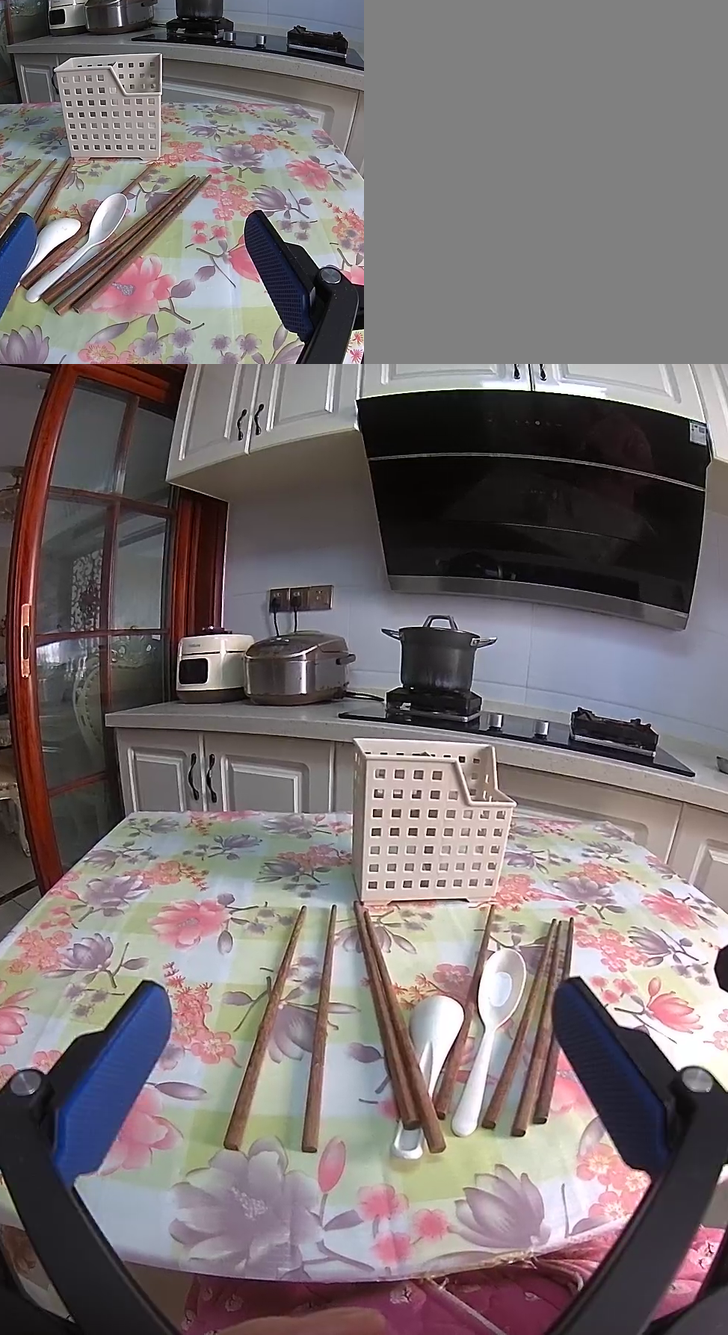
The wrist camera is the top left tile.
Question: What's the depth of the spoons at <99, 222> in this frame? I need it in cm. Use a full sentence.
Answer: From where the picture was taken, the spoons at <99, 222> is about 31.2 centimeters away.

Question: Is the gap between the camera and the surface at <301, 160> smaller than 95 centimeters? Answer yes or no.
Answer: Yes

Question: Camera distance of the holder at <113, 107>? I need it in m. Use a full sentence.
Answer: Relative to the camera, the holder at <113, 107> sits at a depth of 0.388 meters.

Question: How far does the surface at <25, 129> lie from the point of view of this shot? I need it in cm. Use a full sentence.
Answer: The surface at <25, 129> is at a depth of 52.7 centimeters.

